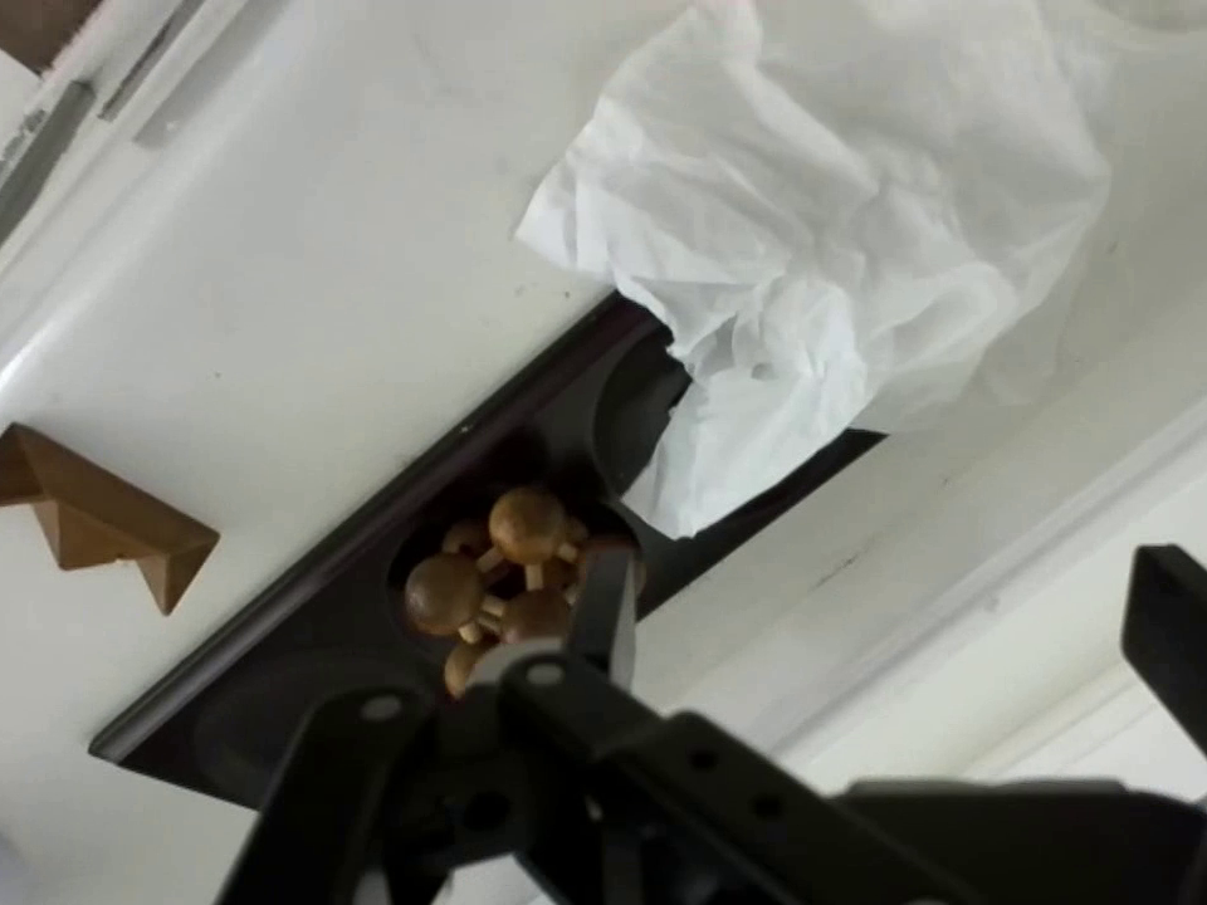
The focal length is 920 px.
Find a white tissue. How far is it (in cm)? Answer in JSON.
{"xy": [826, 186], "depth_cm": 26.3}
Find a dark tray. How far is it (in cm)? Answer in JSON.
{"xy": [563, 431], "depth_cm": 29.5}
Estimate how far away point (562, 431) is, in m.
0.29
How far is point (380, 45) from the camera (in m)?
0.22
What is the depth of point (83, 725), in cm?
32.7
